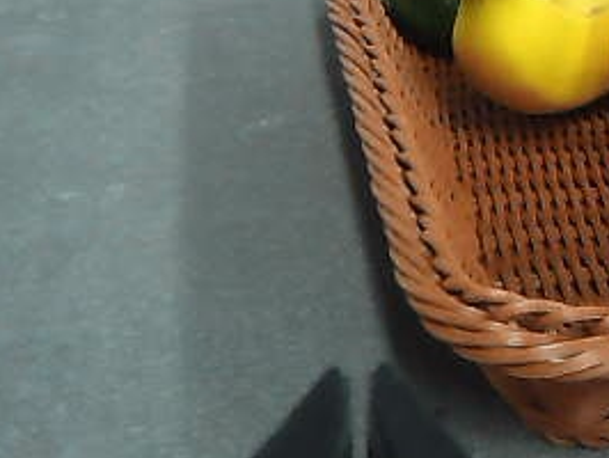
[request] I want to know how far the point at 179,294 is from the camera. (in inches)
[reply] 12.9
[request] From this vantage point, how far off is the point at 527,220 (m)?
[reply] 0.332
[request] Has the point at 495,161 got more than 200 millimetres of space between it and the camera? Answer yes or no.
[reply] yes
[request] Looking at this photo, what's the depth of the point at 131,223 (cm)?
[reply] 35.7
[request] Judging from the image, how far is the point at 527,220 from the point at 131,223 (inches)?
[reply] 5.2
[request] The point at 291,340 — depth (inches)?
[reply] 12.1
